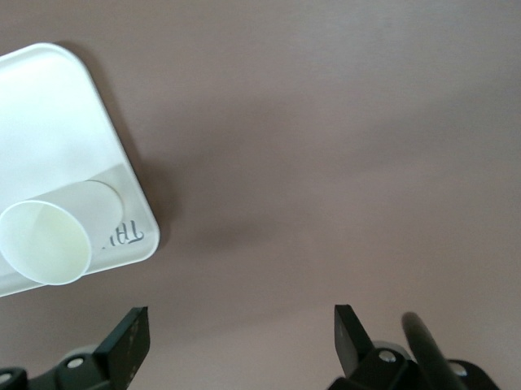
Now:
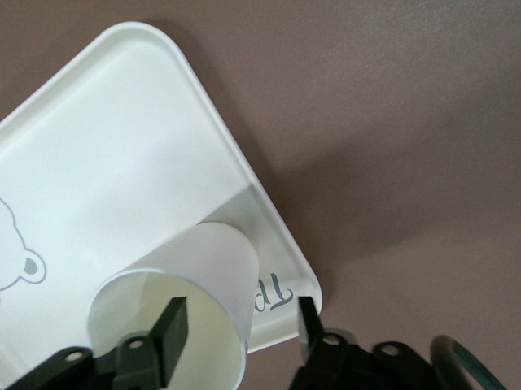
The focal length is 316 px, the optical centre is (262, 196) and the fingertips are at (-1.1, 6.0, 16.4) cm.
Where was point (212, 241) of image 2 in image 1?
[91, 193]
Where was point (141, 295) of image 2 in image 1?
[36, 218]
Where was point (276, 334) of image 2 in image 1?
[129, 258]
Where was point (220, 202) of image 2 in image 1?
[101, 170]
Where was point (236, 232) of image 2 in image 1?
[109, 190]
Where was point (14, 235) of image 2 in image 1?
out of view
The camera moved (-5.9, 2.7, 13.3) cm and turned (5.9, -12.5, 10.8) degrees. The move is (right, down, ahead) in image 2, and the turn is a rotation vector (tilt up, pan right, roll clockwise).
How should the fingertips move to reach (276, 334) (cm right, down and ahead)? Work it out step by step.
Match in image 1: (129, 258)
Lens distortion: small
Corrected for the turn = (129, 258) rotated by (-5.9, 12.5, -10.8) degrees = (218, 305)
Parallax in x = 218 − 276 = -58 px
Pixels from centre = 218 − 262 = -44 px
Depth = (focal length × move right − pixels from centre × move ahead) / parallax = (316 × (-5.9) − (-44) × 13.3) / (-58) = (-1864.4 − (-585.2)) / (-58) = -1279.2 / (-58) = 22.1 cm
Right of the camera = (x − centre x) × depth / focal length = (276 − 262) × 22.1 / 316 = 1.0 cm
Down from the camera = (y − centre y) × depth / focal length = (334 − 196) × 22.1 / 316 = 9.7 cm
Offset = (right, down, depth) − fingertips = (1.0, 9.7, 22.1) − (-1.1, 6.0, 16.4) = (2.1, 3.7, 5.7) cm
Would closing now pinch that exact spot? no
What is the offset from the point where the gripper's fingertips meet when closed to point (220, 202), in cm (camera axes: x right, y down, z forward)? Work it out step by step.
Match in image 1: (101, 170)
Lens distortion: small
Corrected for the turn = (101, 170) rotated by (-5.9, 12.5, -10.8) degrees = (181, 225)
Parallax in x = 181 − 220 = -39 px
Pixels from centre = 181 − 262 = -81 px
Depth = (focal length × move right − pixels from centre × move ahead) / parallax = (316 × (-5.9) − (-81) × 13.3) / (-39) = (-1864.4 − (-1077.3)) / (-39) = -787.1 / (-39) = 20.2 cm
Right of the camera = (x − centre x) × depth / focal length = (220 − 262) × 20.2 / 316 = -2.7 cm
Down from the camera = (y − centre y) × depth / focal length = (202 − 196) × 20.2 / 316 = 0.4 cm
Offset = (right, down, depth) − fingertips = (-2.7, 0.4, 20.2) − (-1.1, 6.0, 16.4) = (-1.6, -5.6, 3.8) cm
Would closing now pinch that exact spot? no
